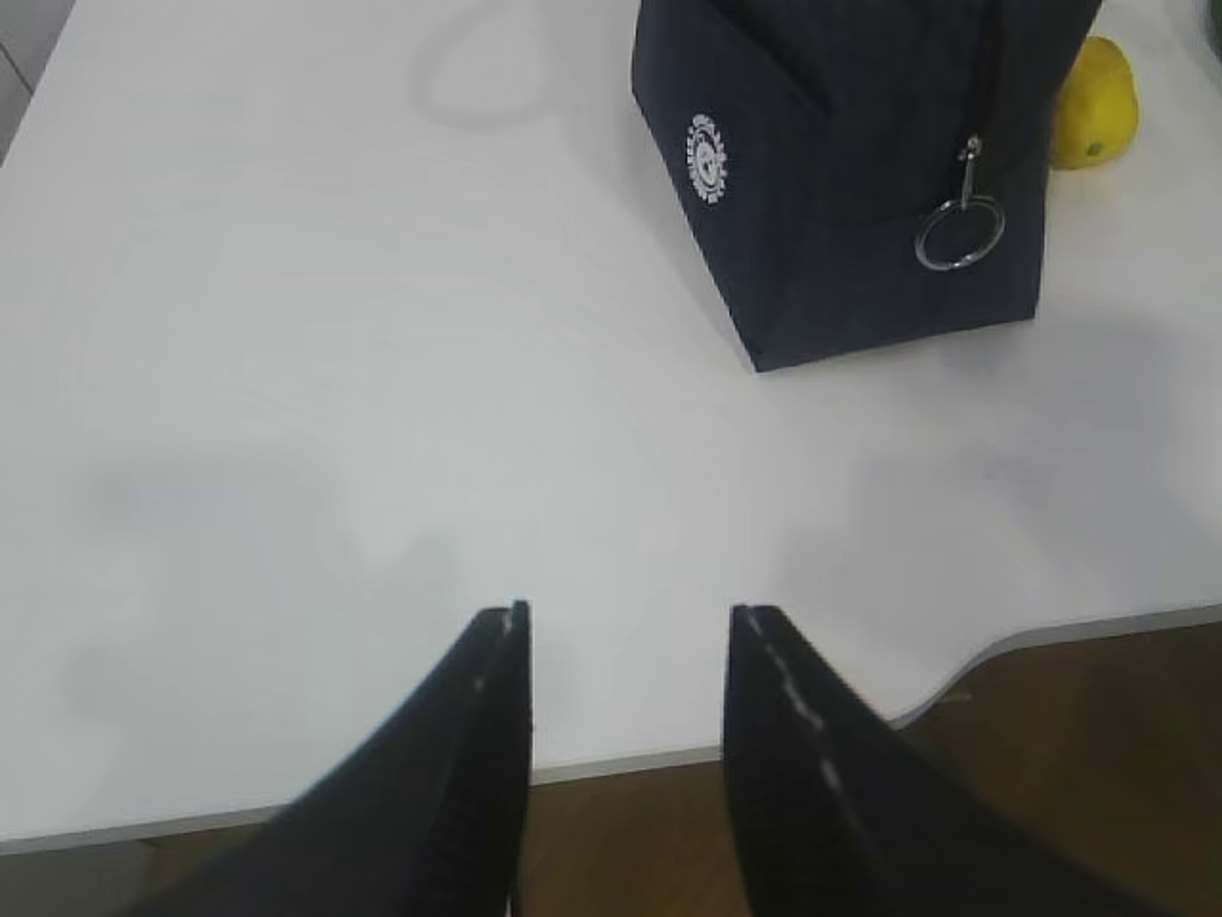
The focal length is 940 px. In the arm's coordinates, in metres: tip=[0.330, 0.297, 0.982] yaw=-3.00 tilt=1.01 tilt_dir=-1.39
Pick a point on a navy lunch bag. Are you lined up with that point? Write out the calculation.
Navy lunch bag: pixel (860, 174)
Going straight down, the gripper lands: below the image
Offset right in the image ≈ 0.071 m
Offset up in the image ≈ 0.199 m
Image right, in the arm's axes = (cos(yaw), sin(yaw)) = (cos(-3.00), sin(-3.00)) = (-0.990, -0.141)
Image up, in the arm's axes = (-sin(yaw), cos(yaw)) = (0.141, -0.990)
Move = offset right × image right + offset up × image up = 0.071 × (-0.990, -0.141) + 0.199 × (0.141, -0.990) = (-0.042, -0.207) m
Target = tip + move = (0.330, 0.297) + (-0.042, -0.207) = (0.288, 0.090) m
Distance to move = √((-0.042)² + (-0.207)²) = 0.211 m
Lined up (within 0.02 m)? 0.211 ≥ 0.02, so no
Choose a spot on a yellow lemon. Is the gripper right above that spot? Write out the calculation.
Yellow lemon: pixel (1095, 106)
Going straight down, the gripper lands: below the image
Offset right in the image ≈ 0.196 m
Offset up in the image ≈ 0.312 m
Image right, in the arm's axes = (cos(yaw), sin(yaw)) = (cos(-3.00), sin(-3.00)) = (-0.990, -0.141)
Image up, in the arm's axes = (-sin(yaw), cos(yaw)) = (0.141, -0.990)
Move = offset right × image right + offset up × image up = 0.196 × (-0.990, -0.141) + 0.312 × (0.141, -0.990) = (-0.150, -0.337) m
Target = tip + move = (0.330, 0.297) + (-0.150, -0.337) = (0.180, -0.040) m
Distance to move = √((-0.150)² + (-0.337)²) = 0.369 m
Lined up (within 0.02 m)? 0.369 ≥ 0.02, so no
